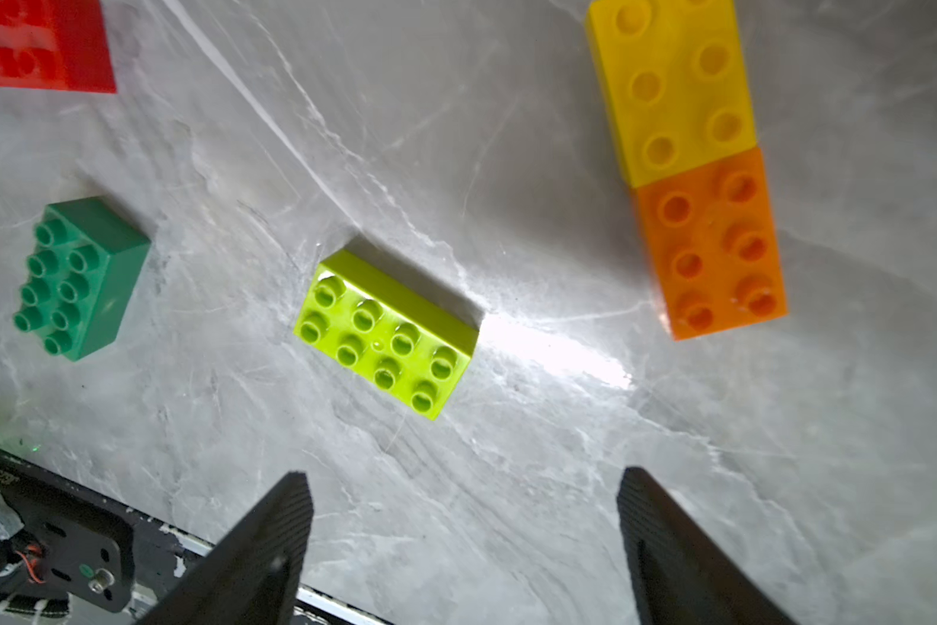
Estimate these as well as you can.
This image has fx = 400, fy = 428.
The lime brick located at <365, 322>: how wide? A rough figure will do.
Somewhere near 4 cm.

Compare the lime brick located at <365, 322> with the orange brick located at <704, 216>: which one is closer to the camera?
I'd say the orange brick.

Tell me how long the orange brick located at <704, 216> is, end to end. A rough figure will do.
around 5 cm

Figure out the length of the lime brick located at <365, 322>. A rough figure will do.
6 cm, roughly.

